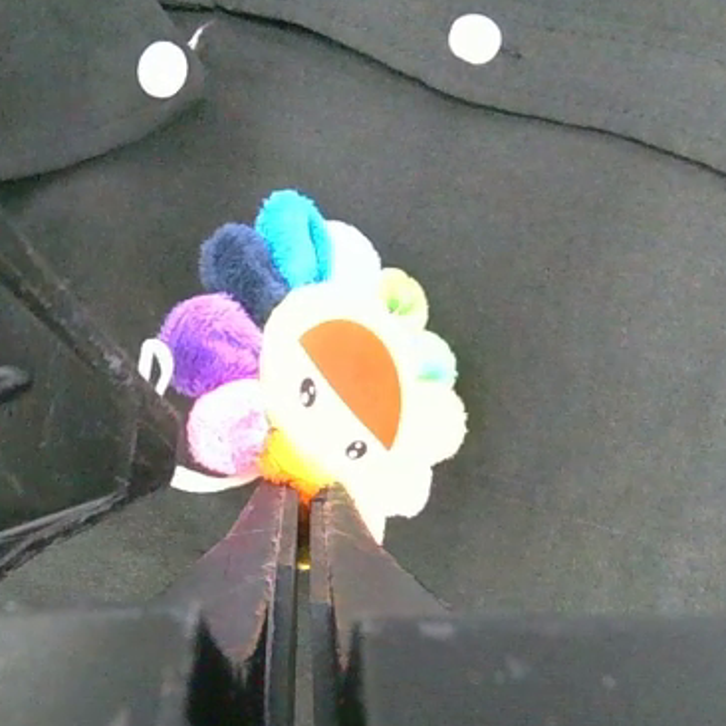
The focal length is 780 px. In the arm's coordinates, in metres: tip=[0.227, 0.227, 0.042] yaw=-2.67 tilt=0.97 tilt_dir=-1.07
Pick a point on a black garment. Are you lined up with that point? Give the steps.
Black garment: at (701, 330)
Spot straight below the gripper: (307, 503)
Gap right in the picture ≈ 0.087 m
Gap up in the picture ≈ 0.038 m
Picture right, in the arm's axes = (cos(yaw), sin(yaw)) = (cos(-2.67), sin(-2.67)) = (-0.891, -0.454)
Picture up, in the arm's axes = (-sin(yaw), cos(yaw)) = (0.454, -0.891)
Move = gap right × picture right + gap up × picture up = 0.087 × (-0.891, -0.454) + 0.038 × (0.454, -0.891) = (-0.060, -0.073) m
Target = tip + move = (0.227, 0.227) + (-0.060, -0.073) = (0.167, 0.154) m
Length of the move = √((-0.060)² + (-0.073)²) = 0.094 m
Lined up (within 0.02 m)? 0.094 ≥ 0.02, so no
